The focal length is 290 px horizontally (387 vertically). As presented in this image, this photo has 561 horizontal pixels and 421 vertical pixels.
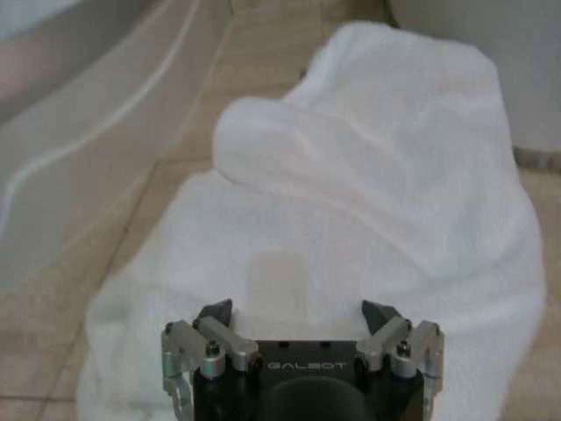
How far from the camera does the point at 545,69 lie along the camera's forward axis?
1.037 feet

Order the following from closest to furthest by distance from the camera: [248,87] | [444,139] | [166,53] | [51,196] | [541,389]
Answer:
1. [541,389]
2. [444,139]
3. [51,196]
4. [166,53]
5. [248,87]

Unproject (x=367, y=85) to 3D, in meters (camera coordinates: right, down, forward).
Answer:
(0.114, -0.131, 0.378)

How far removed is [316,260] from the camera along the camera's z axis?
25.8 cm

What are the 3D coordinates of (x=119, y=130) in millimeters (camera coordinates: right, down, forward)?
(-259, -103, 451)

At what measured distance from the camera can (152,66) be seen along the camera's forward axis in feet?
1.648

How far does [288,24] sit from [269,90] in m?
0.238

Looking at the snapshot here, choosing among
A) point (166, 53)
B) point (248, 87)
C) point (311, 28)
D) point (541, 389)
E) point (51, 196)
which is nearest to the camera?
point (541, 389)

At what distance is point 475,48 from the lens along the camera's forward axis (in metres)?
0.349

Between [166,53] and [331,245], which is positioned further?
[166,53]

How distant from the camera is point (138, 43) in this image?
0.475 m

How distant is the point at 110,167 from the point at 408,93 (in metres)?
0.446

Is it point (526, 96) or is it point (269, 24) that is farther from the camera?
point (269, 24)

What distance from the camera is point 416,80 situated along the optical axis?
36.2 centimetres

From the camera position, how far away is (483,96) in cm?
33.0

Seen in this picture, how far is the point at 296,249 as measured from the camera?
0.265 m

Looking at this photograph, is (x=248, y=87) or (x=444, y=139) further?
(x=248, y=87)

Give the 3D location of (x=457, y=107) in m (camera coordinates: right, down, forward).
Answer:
(0.206, -0.096, 0.332)

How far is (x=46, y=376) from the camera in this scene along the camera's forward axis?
32.7cm

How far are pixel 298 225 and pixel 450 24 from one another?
295 millimetres

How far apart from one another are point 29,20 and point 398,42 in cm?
48.6

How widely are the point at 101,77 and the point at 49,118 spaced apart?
0.083m

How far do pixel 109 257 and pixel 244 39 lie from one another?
52.1 cm
